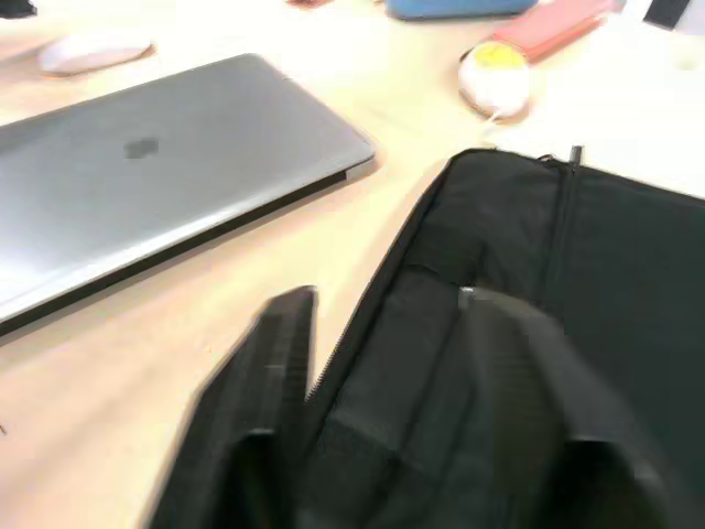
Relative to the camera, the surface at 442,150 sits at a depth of 35 centimetres.
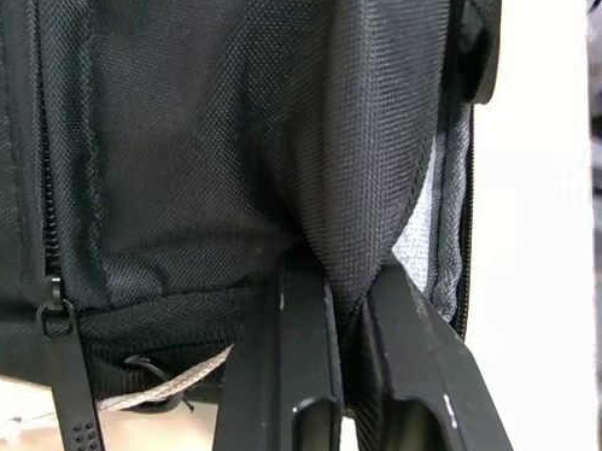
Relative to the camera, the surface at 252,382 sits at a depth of 6 centimetres.
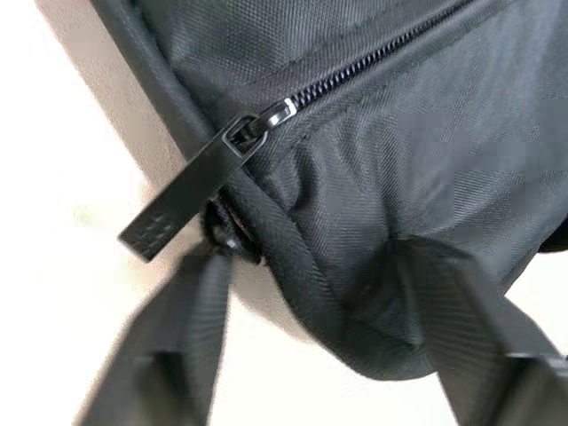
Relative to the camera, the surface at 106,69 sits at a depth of 10 centimetres.
